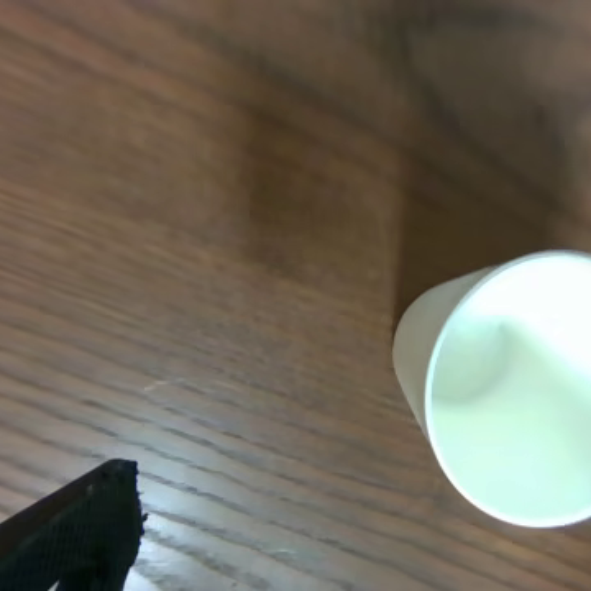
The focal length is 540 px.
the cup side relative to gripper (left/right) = right
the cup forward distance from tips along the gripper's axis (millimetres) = 114
